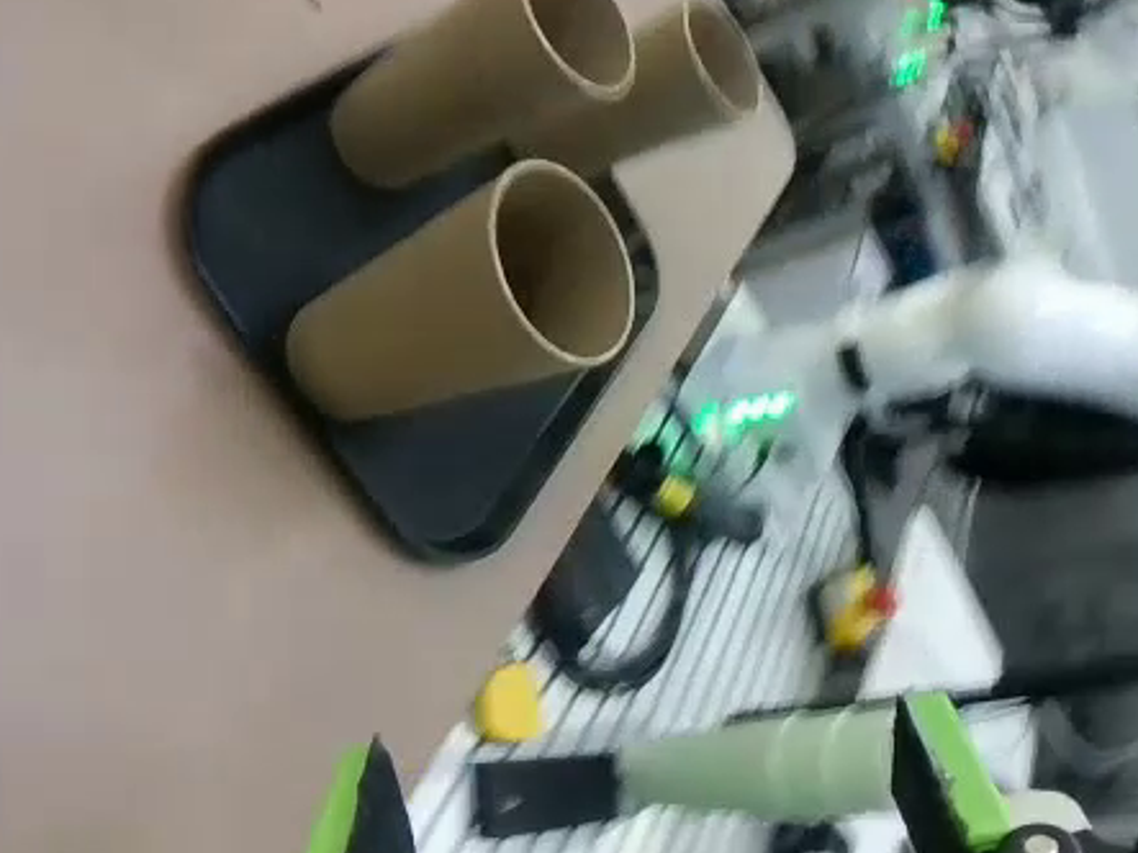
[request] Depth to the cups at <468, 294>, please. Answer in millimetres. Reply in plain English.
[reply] 345 millimetres or so.
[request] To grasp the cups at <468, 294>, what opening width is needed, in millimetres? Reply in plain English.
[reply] Something like 75 millimetres.
